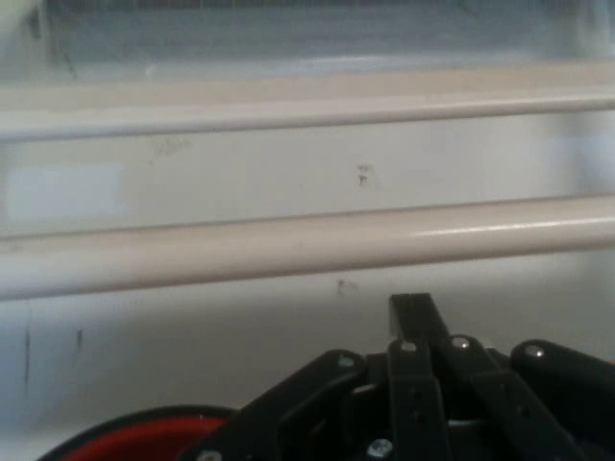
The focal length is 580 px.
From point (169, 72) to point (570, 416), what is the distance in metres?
0.298

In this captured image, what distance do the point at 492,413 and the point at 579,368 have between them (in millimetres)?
36

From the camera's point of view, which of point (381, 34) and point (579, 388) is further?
point (381, 34)

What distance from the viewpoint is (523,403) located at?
107 millimetres

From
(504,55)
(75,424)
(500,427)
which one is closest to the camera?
(500,427)

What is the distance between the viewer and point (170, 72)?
355 mm

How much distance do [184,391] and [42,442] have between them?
0.066 metres

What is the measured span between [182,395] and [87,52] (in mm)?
211

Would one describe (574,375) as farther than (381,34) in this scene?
No

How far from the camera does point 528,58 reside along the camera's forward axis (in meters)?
0.378

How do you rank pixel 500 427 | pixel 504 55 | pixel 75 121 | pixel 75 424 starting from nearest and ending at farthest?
pixel 500 427, pixel 75 121, pixel 75 424, pixel 504 55

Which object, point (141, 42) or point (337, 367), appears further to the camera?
point (141, 42)

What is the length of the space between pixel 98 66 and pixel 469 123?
0.226 m

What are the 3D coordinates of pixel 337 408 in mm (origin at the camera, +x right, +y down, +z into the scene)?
(6, 39, 126)

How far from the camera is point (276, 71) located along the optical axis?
0.366 metres

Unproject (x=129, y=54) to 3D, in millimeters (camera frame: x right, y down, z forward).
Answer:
(-108, -107, 355)

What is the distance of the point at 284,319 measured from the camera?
0.303 metres

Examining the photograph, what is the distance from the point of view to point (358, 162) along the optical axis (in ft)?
1.117

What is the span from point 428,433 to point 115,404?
0.710 ft

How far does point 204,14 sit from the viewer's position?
36.3 centimetres

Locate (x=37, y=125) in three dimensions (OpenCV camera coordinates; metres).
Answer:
(-0.067, -0.026, 0.145)

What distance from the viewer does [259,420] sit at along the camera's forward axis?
0.111 m

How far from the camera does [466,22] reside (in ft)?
1.241
